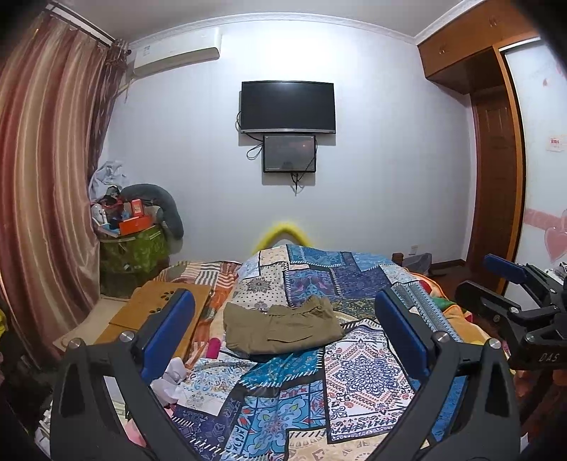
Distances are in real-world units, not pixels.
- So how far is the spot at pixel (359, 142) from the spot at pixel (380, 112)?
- From the spot at pixel (359, 142) to the spot at pixel (380, 112) it is 35.8 cm.
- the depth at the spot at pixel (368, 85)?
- From the lens, the spot at pixel (368, 85) is about 148.0 cm away.
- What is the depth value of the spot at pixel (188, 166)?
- From the viewpoint of this photo, the spot at pixel (188, 166) is 156.7 cm away.
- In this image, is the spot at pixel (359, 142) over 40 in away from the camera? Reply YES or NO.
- YES
